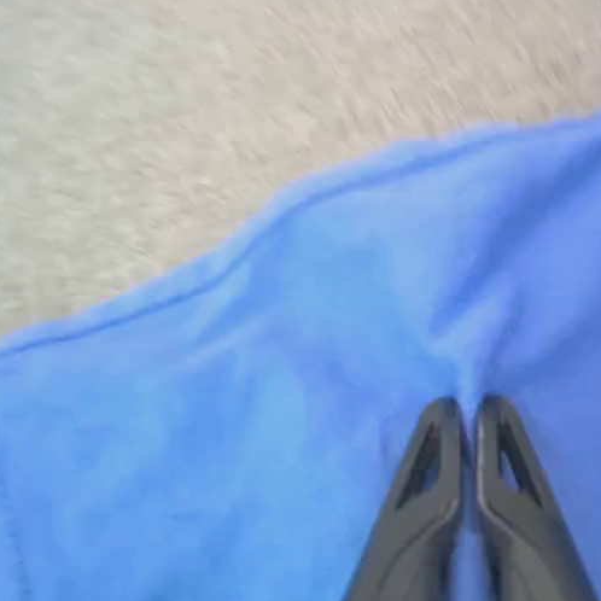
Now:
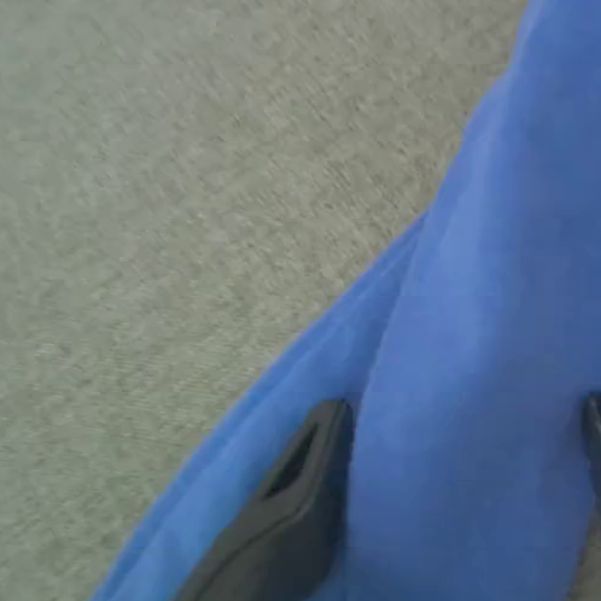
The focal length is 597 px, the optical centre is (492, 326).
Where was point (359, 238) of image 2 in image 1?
hidden
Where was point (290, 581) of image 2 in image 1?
on the gripper
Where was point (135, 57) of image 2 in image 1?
[207, 136]
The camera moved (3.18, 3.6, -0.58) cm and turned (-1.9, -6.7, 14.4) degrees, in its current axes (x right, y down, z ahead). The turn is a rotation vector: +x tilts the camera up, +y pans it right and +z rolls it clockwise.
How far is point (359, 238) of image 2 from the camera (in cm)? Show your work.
In image 1: hidden, so can't triangulate
Depth ≈ 12.0 cm
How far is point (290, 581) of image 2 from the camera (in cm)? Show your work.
In image 1: it moves with the camera, so can't triangulate
Depth ≈ 7.5 cm
